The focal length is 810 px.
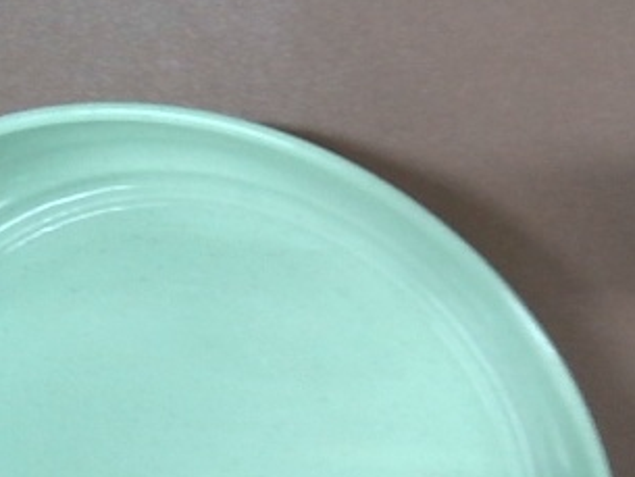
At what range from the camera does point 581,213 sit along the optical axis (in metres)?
0.170

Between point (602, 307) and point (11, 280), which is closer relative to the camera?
point (602, 307)

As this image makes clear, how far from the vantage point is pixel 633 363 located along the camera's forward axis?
0.563ft

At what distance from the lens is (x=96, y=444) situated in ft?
0.648

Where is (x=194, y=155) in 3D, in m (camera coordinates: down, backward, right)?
(-0.017, -0.176, -0.025)

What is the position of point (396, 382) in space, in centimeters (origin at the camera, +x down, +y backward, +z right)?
(3.2, -17.8, 1.8)

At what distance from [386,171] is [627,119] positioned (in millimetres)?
53

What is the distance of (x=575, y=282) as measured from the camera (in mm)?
172

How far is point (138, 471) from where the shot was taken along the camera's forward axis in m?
0.196

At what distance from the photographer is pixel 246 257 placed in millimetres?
182

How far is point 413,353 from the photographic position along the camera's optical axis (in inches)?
6.90

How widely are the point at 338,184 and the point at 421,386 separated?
0.159 feet

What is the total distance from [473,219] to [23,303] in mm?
105

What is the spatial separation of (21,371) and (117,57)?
2.99 inches

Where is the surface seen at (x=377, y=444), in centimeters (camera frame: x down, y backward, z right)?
(4.7, -18.1, 1.4)

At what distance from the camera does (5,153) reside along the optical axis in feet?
0.567

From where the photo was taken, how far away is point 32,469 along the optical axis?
202 mm

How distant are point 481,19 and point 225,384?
9.8 centimetres

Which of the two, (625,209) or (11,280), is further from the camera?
(11,280)

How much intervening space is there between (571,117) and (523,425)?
6.7 centimetres
